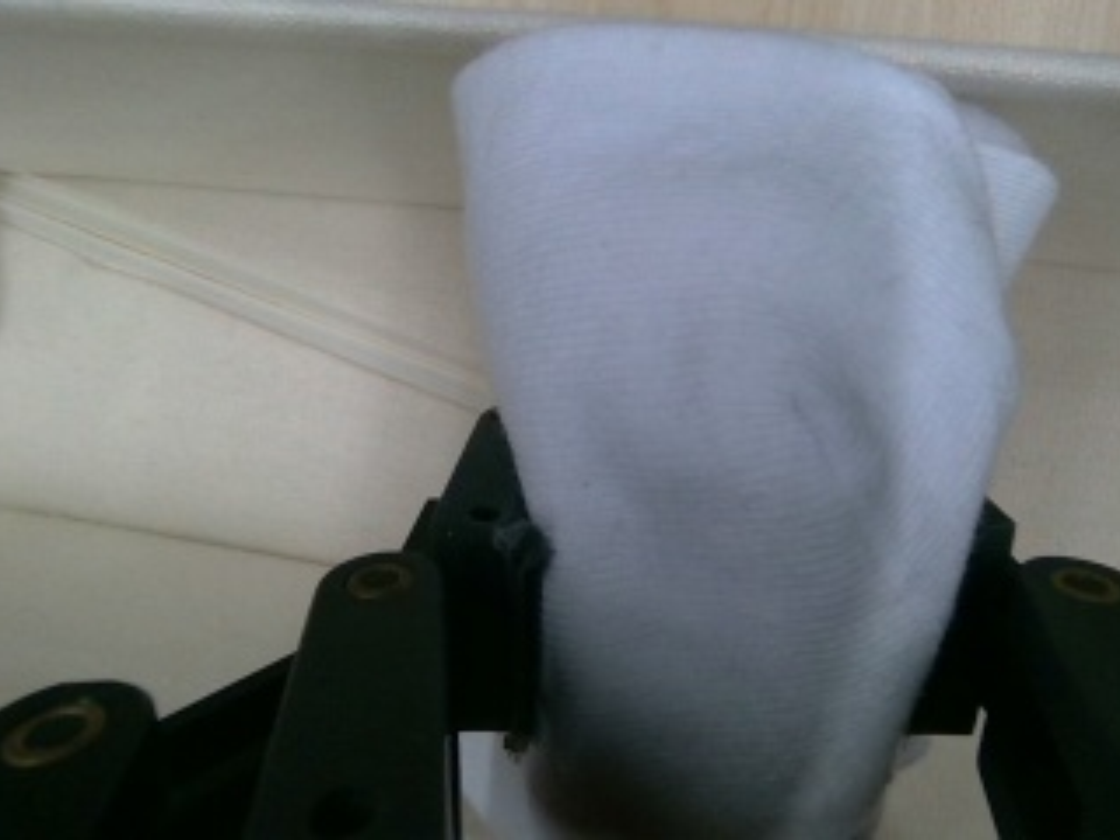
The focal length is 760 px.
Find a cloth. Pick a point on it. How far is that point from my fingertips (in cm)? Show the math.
Where the fingertips would meet: pixel (688, 463), depth ~ 11.2 cm
Cloth: pixel (736, 390), depth ~ 7.5 cm
Forward = object depth - fingertip depth = 7.5 - 11.2 = -3.7 cm
Right of the fingertips ~ 0.1 cm
Down from the fingertips ~ -0.9 cm
Total distance = sqrt(forward**2 + right**2 + down**2) = sqrt((-3.7)**2 + 0.1**2 + (-0.9)**2) = 3.8 cm
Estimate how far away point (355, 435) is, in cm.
19.1
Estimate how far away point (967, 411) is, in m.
0.07
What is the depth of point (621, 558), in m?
0.08
